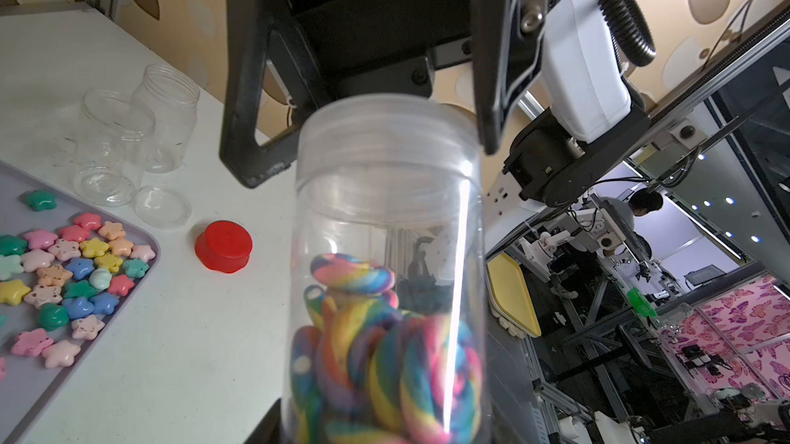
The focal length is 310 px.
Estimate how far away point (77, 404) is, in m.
0.271
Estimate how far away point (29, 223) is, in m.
0.319
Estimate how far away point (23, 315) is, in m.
0.277
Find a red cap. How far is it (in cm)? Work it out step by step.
Location: (222, 246)
Endpoints: (215, 270), (231, 222)
Apparent size = sqrt((231 - 215)**2 + (270 - 222)**2) = 51 px
Real size ~ 6.8 cm
Distance from the camera = focal length * real size / apparent size = 310 * 6.8 / 51 = 41.3 cm
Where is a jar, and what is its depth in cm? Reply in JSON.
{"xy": [167, 90], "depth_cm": 38.8}
